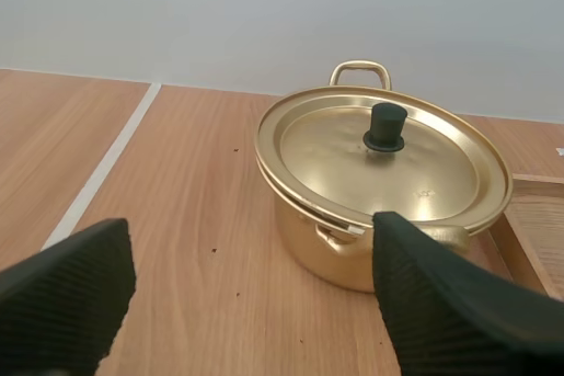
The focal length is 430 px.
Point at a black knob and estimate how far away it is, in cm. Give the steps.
Location: (384, 128)
Endpoints: (383, 153), (386, 102)
Size in pixels = sqrt((386 - 383)^2 + (153 - 102)^2) = 51 px
Actual size: about 3.3 cm
Distance from the camera = focal length * actual size / size in pixels = 430 * 3.3 / 51 = 27.8 cm
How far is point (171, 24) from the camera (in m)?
0.45
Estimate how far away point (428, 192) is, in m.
0.25
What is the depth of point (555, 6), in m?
0.43
